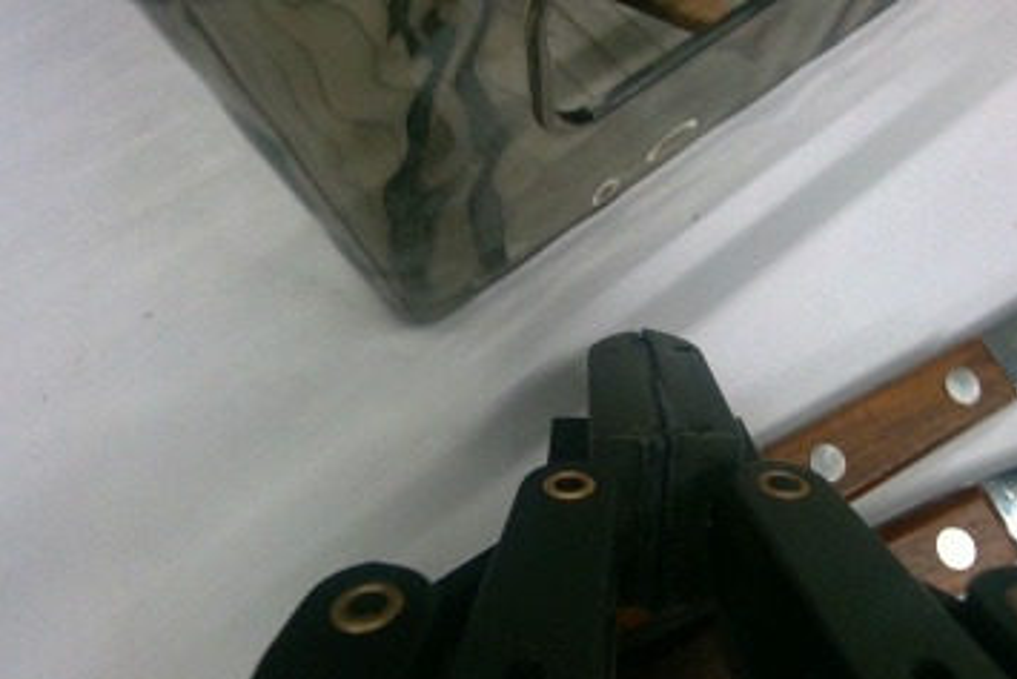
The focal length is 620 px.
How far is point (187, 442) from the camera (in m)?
0.12
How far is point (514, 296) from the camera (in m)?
0.12
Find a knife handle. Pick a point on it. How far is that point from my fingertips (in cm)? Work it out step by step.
Where the fingertips would meet: at (634, 385), depth ≈ 11.4 cm
Knife handle: at (860, 442), depth ≈ 10.3 cm
Forward = object depth − fingertip depth = 10.3 − 11.4 = -1.1 cm
Right of the fingertips ≈ 3.7 cm
Down from the fingertips ≈ 0.9 cm
Straight-line distance = √(forward² + right² + down²) = √((-1.1)² + 3.7² + 0.9²) = 4.0 cm
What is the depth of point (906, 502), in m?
0.11
